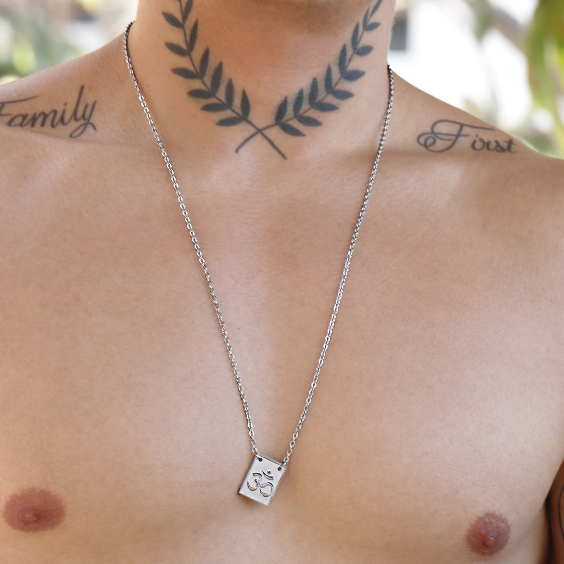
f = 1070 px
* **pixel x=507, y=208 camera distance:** 22.3 inches
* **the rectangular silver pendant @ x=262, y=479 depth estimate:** 19.7 inches
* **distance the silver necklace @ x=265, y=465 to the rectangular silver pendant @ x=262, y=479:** 0.3 inches
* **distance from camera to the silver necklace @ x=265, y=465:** 19.8 inches
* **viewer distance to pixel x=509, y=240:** 21.9 inches
